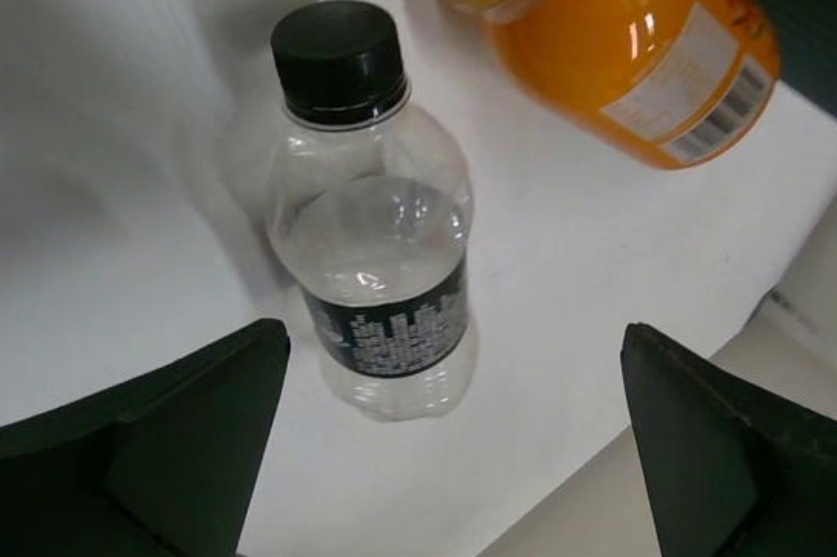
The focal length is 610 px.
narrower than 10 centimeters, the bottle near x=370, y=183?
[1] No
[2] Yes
2
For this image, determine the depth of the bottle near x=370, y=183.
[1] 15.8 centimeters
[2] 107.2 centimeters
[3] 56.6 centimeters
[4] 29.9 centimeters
1
